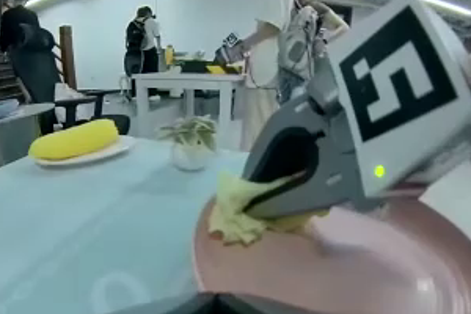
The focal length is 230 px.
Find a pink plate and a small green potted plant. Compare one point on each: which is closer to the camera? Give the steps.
Pink plate: at (401, 267), depth ≈ 16.9 cm
Small green potted plant: at (192, 137), depth ≈ 30.8 cm
Comparison: 16.9 < 30.8
Closer: pink plate
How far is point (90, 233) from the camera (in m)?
0.215
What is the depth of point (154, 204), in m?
0.265
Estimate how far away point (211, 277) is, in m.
0.156
